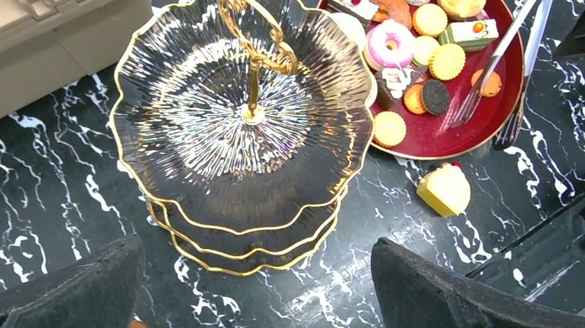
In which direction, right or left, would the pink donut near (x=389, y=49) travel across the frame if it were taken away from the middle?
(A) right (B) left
A
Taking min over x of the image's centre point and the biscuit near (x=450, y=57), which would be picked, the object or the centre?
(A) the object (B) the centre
B
